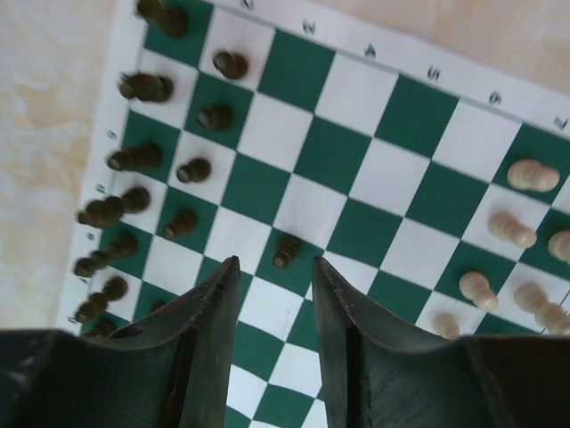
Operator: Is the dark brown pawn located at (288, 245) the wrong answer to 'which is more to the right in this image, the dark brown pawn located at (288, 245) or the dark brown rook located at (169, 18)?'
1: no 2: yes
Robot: 1: no
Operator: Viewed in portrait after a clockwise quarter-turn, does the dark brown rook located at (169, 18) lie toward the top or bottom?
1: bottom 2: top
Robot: 2: top
